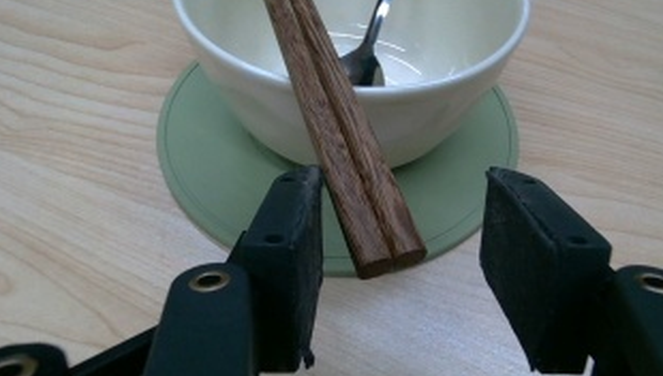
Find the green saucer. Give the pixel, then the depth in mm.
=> [202, 159], 196 mm
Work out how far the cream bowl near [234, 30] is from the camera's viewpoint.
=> around 191 mm
